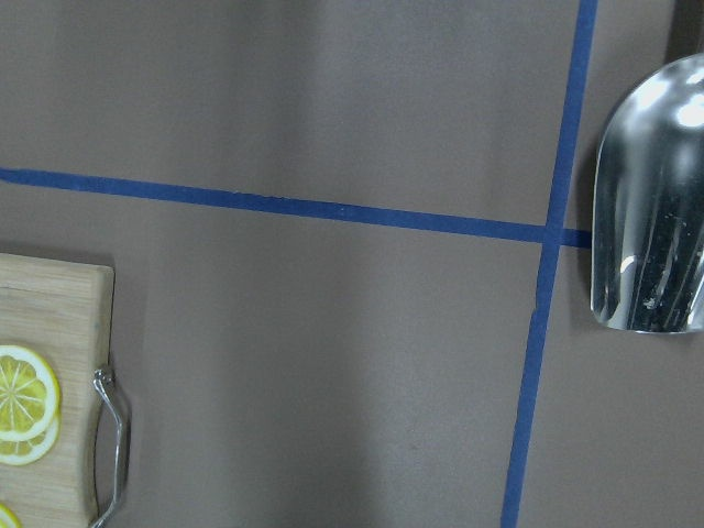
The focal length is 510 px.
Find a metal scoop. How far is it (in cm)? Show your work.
Location: (649, 191)
Endpoints: (647, 79), (647, 331)
Size in the image = 331 - 79 = 252 px
Physical size ≈ 13.3 cm
Depth = focal length · physical size / size in the image = 510 · 13.3 / 252 = 26.9 cm
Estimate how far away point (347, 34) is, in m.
0.288
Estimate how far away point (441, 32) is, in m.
0.284
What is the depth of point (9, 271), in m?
0.301
